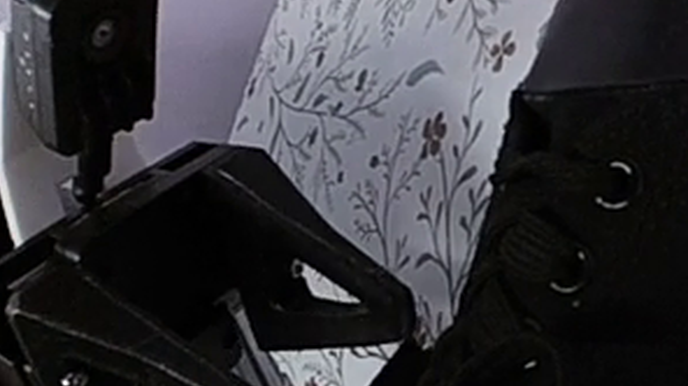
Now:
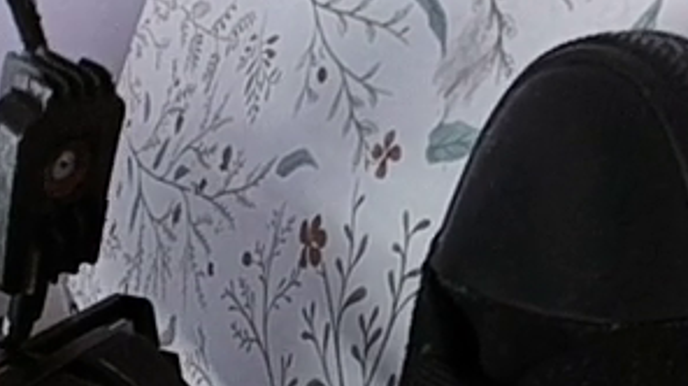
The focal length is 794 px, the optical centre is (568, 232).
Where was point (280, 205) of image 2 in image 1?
[407, 111]
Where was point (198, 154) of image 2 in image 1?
[336, 82]
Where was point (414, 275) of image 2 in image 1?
hidden
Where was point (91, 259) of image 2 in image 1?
moved
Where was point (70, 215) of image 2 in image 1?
moved
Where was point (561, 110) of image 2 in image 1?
out of view
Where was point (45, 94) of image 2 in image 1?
moved
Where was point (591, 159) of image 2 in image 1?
out of view
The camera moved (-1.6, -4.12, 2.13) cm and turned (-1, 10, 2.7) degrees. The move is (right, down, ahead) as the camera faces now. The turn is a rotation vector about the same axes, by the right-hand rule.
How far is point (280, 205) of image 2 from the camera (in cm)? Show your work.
Same point in image 1: (407, 111)
Lens distortion: too large to triangulate
Estimated depth ≈ 28.2 cm
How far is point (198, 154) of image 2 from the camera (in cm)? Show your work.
Same point in image 1: (336, 82)
Lens distortion: too large to triangulate
Estimated depth ≈ 35.2 cm
